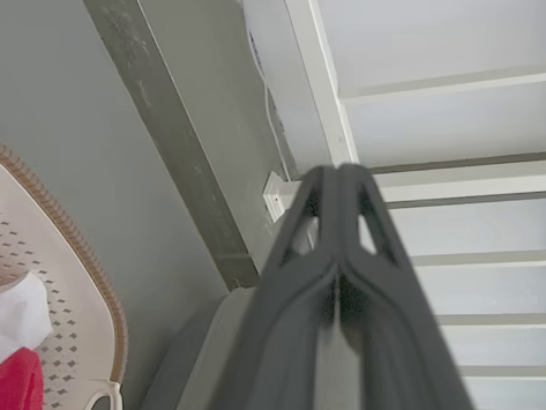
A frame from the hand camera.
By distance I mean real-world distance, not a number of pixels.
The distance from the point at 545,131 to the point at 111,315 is 35.4 in.
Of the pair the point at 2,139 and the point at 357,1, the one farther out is the point at 357,1.
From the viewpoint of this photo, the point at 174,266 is 35.1 in away.
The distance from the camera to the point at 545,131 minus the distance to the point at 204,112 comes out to 8.3 in.
